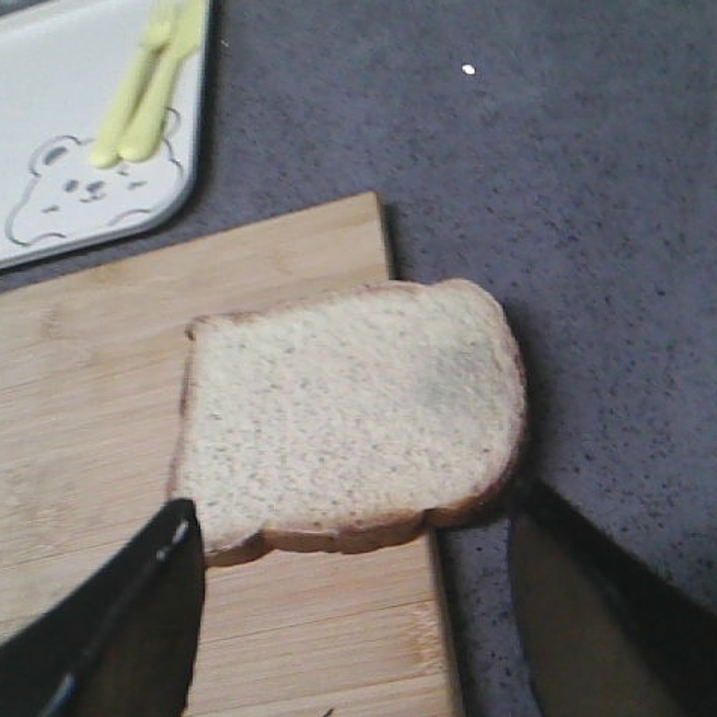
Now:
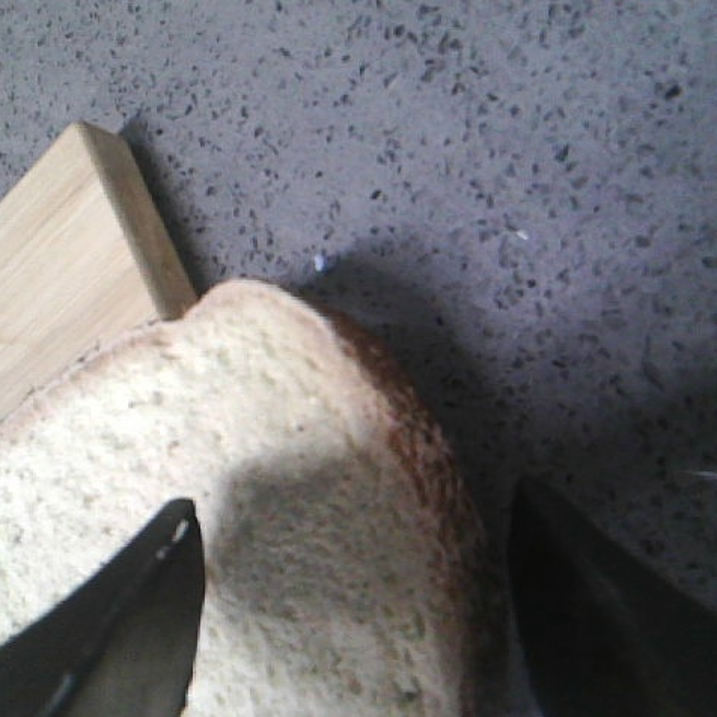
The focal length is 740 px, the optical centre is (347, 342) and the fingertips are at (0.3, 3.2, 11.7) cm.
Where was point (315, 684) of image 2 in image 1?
[442, 438]
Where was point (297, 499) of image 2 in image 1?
[459, 369]
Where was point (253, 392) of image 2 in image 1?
[454, 324]
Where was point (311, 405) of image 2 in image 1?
[480, 336]
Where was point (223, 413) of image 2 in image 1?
[434, 327]
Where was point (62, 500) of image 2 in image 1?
[327, 340]
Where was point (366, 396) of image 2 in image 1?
[509, 339]
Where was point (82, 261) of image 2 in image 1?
[353, 251]
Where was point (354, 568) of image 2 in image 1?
[478, 400]
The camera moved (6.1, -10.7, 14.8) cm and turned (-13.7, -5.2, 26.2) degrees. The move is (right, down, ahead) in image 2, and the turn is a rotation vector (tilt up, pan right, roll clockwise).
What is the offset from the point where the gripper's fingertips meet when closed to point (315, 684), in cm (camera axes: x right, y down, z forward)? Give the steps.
Same point in image 1: (442, 438)
Lens distortion: small
Without the rotation = (442, 438) rotated by (13.7, 5.2, -26.2) degrees = (503, 198)
Disparity in y = 198 - 684 = -486 px
Pixels from centre = 198 - 342 = -144 px
Depth = (focal length * move down - pixels from centre * move ahead) / disparity = (740 * (-10.7) - (-144) * 14.8) / (-486) = (-7918 - (-2131.2)) / (-486) = -5786.8 / (-486) = 11.9 cm
Right of the camera = (x - centre x) * depth / focal length = (315 - 347) * 11.9 / 740 = -0.5 cm
Down from the camera = (y - centre y) * depth / focal length = (684 - 342) * 11.9 / 740 = 5.5 cm
Offset = (right, down, depth) - fingertips = (-0.5, 5.5, 11.9) - (0.3, 3.2, 11.7) = (-0.8, 2.3, 0.2) cm
Between the fingers? no
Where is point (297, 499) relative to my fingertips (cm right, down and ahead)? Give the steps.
Same point in image 1: (459, 369)
Lens distortion: small
Without the rotation = (459, 369) rotated by (13.7, 5.2, -26.2) degrees = (490, 124)
Disparity in y = 124 - 499 = -375 px
Pixels from centre = 124 - 342 = -218 px
Depth = (focal length * move down - pixels from centre * move ahead) / disparity = (740 * (-10.7) - (-218) * 14.8) / (-375) = (-7918 - (-3226.4)) / (-375) = -4691.6 / (-375) = 12.5 cm
Right of the camera = (x - centre x) * depth / focal length = (297 - 347) * 12.5 / 740 = -0.8 cm
Down from the camera = (y - centre y) * depth / focal length = (499 - 342) * 12.5 / 740 = 2.7 cm
Offset = (right, down, depth) - fingertips = (-0.8, 2.7, 12.5) - (0.3, 3.2, 11.7) = (-1.1, -0.5, 0.8) cm
Between the fingers? maybe
